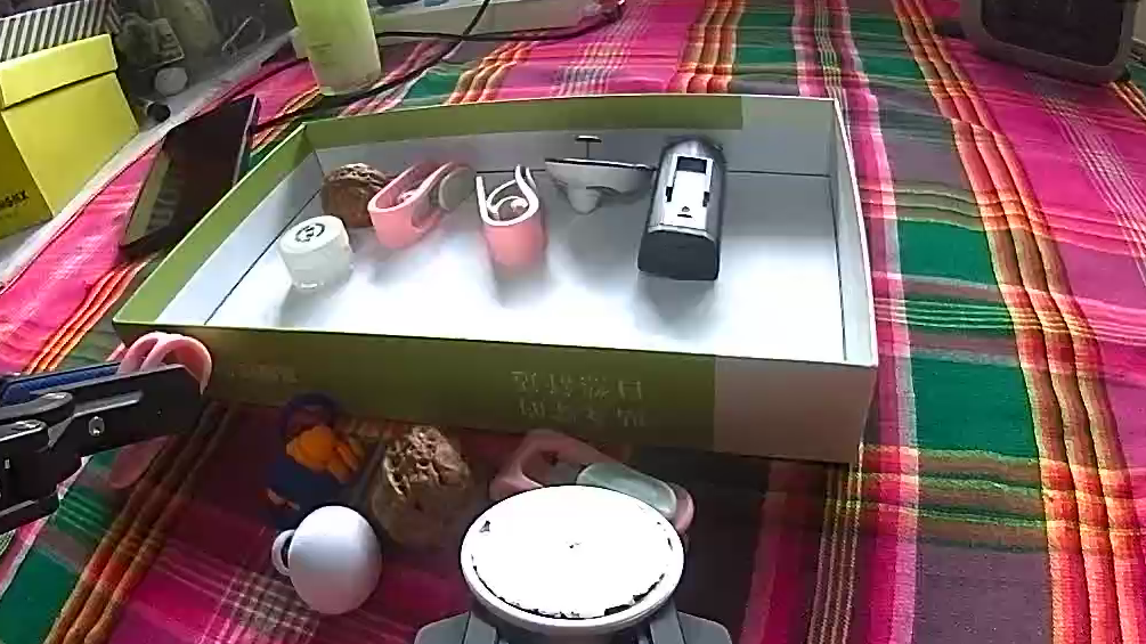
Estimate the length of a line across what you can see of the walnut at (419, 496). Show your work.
Actual span ≈ 2.9 cm
Endpoints: (393, 541), (453, 440)
Span in the image = sqrt((453 - 393)^2 + (541 - 440)^2) = 117 px
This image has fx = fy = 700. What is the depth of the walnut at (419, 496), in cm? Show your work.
Depth = focal length * actual span / span in the image = 700 * 2.9 / 117 = 17.4 cm
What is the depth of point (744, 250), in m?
0.236
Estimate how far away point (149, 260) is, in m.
0.319
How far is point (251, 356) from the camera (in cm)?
20.1
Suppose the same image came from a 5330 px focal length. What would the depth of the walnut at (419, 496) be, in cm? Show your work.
Depth = focal length * actual span / span in the image = 5330 * 2.9 / 117 = 132.1 cm
